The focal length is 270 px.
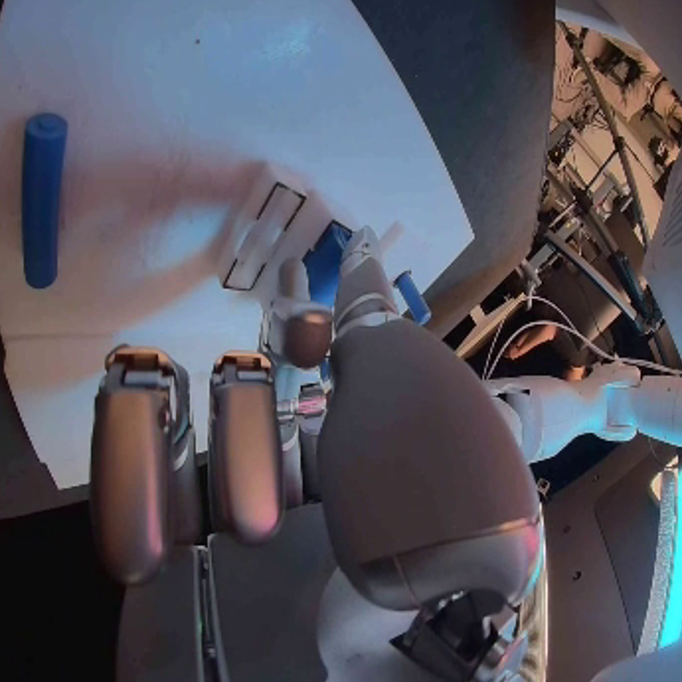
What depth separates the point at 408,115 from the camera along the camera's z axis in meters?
0.126

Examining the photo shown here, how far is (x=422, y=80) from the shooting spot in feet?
0.370

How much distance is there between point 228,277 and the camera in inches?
5.10

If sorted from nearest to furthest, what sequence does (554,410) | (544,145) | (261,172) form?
(261,172) → (544,145) → (554,410)

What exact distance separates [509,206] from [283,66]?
34.1 cm

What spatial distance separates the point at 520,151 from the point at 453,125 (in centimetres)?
13.5

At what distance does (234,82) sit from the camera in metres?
0.073

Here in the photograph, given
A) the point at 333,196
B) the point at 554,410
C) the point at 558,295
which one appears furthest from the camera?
the point at 558,295

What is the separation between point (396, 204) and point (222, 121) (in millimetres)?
129

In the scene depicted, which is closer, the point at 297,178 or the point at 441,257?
the point at 297,178

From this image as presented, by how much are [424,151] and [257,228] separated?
116 millimetres

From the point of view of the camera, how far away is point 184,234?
0.348 feet

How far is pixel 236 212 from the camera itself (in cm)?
11.5

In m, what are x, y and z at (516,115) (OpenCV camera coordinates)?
(0.153, -0.158, 0.168)

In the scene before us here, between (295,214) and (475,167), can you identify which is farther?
(475,167)

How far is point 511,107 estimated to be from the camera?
0.158 meters

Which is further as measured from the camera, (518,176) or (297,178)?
(518,176)

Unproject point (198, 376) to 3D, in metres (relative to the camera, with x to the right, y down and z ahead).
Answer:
(-0.115, 0.023, 0.195)

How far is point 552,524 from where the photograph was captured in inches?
83.44

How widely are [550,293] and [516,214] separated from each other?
4.242 ft

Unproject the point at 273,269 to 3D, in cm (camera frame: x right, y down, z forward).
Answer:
(-3.7, -3.2, 14.2)

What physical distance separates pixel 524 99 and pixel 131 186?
0.276 m

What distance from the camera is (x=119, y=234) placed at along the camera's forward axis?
85mm
